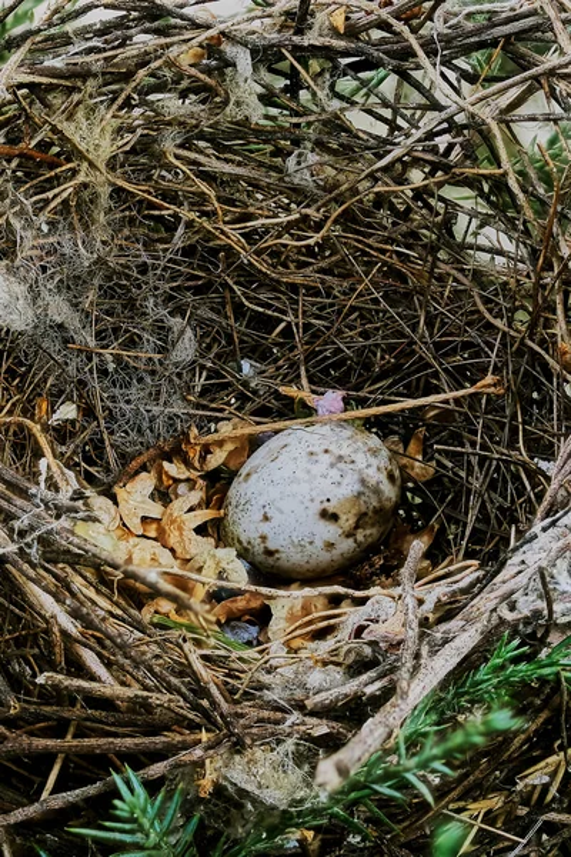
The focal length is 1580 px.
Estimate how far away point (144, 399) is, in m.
0.280
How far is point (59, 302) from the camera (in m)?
0.273
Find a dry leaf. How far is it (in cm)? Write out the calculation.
Pixel: (184, 527)
Edges: (180, 559), (190, 493)
Apparent size = sqrt((190 - 180)^2 + (559 - 493)^2) = 67 px
Physical size ≈ 1.1 cm
Depth = focal length * physical size / apparent size = 1580 * 1.1 / 67 = 25.9 cm
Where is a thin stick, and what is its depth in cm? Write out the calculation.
Pixel: (361, 413)
Edges: (193, 442), (501, 387)
Apparent size = sqrt((501 - 193)^2 + (442 - 387)^2) = 313 px
Physical size ≈ 5.2 cm
Depth = focal length * physical size / apparent size = 1580 * 5.2 / 313 = 26.2 cm
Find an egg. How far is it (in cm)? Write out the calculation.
Pixel: (311, 500)
Edges: (227, 544), (393, 459)
Apparent size = sqrt((393 - 227)^2 + (544 - 459)^2) = 186 px
Physical size ≈ 3.1 cm
Depth = focal length * physical size / apparent size = 1580 * 3.1 / 186 = 26.3 cm
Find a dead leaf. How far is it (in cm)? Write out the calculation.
Pixel: (137, 502)
Edges: (136, 534), (140, 473)
Apparent size = sqrt((140 - 136)^2 + (534 - 473)^2) = 61 px
Physical size ≈ 1.0 cm
Depth = focal length * physical size / apparent size = 1580 * 1.0 / 61 = 25.9 cm
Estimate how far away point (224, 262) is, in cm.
28.4
